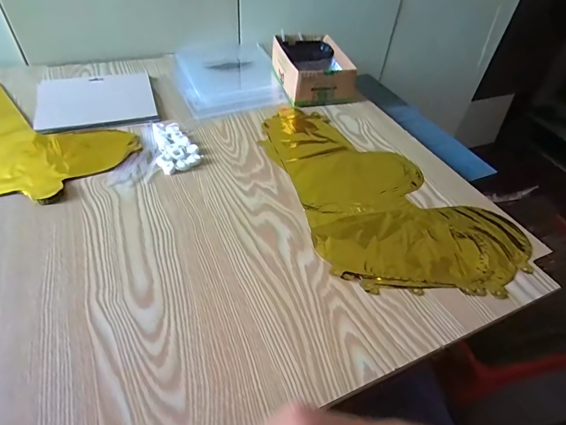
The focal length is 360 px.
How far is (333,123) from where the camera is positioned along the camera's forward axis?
0.673 metres

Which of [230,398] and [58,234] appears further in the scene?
[58,234]

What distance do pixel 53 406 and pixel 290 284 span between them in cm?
25.0

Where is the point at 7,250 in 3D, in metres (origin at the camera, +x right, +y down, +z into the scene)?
(-0.330, 0.045, 0.425)

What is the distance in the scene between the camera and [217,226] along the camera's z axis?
0.473m

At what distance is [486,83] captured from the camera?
2.215m

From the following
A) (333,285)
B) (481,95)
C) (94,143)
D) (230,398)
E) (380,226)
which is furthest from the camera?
(481,95)

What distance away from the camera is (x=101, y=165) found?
0.544 meters

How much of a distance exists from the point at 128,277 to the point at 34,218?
0.169 meters

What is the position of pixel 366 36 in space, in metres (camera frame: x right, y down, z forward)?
(0.259, -0.550, 1.108)

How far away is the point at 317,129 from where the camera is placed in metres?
0.650

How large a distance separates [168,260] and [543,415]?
1327 millimetres

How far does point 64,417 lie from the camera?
307 mm

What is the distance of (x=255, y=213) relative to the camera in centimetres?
49.5

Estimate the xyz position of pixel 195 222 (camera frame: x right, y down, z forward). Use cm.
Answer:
(-11.7, 1.4, 47.6)

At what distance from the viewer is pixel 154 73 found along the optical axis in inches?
30.33

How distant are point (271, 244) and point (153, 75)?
20.60 inches

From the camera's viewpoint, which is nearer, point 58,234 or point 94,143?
point 58,234

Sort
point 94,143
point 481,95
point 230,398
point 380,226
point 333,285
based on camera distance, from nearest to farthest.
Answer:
point 230,398, point 333,285, point 380,226, point 94,143, point 481,95

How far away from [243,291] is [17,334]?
228 millimetres

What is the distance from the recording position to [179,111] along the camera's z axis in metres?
0.670

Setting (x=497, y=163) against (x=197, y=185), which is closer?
(x=197, y=185)

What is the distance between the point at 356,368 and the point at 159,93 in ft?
2.053
